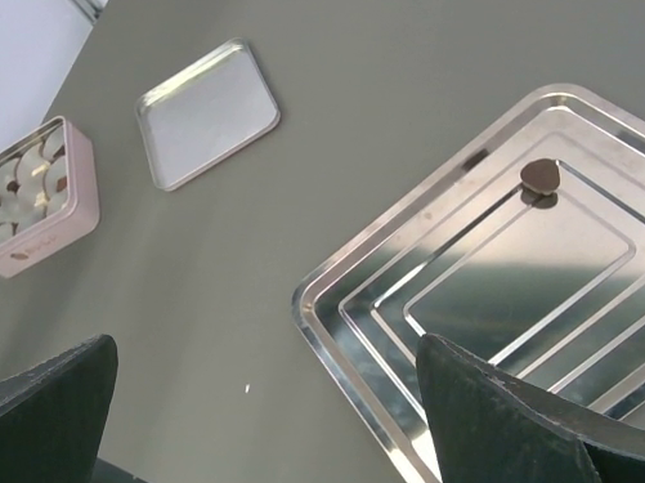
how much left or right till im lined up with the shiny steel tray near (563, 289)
Right: 24.0 cm.
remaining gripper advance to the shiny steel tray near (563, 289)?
17.5 cm.
